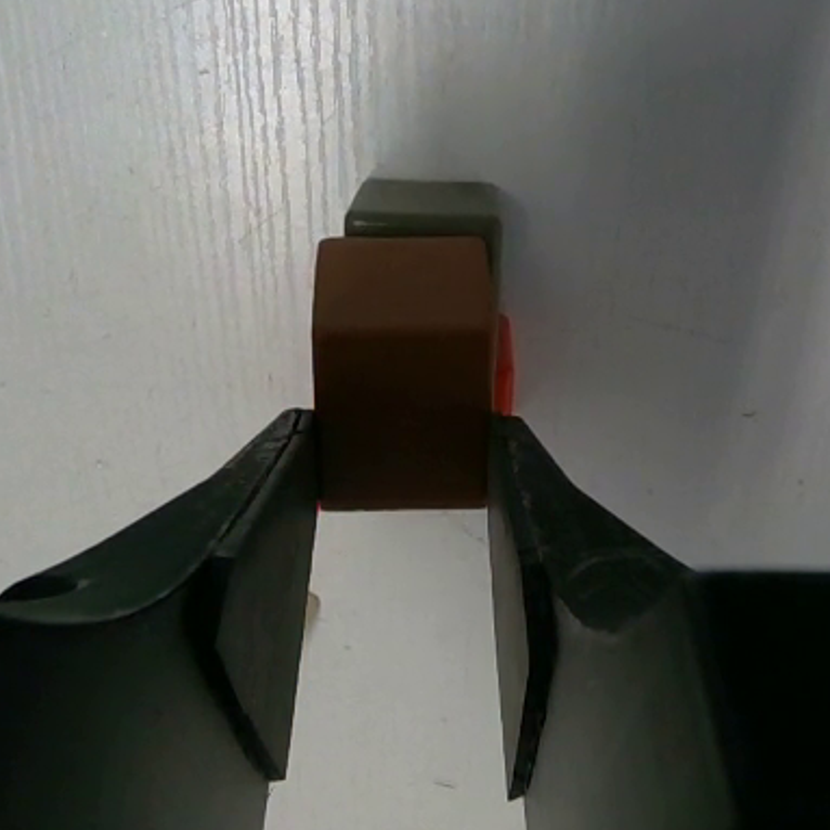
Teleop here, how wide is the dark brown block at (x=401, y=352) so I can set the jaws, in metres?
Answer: Roughly 0.029 metres.
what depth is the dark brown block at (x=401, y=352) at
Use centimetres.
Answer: I'd say 13.9 centimetres.
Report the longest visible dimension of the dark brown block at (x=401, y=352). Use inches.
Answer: My estimate is 1.9 inches.
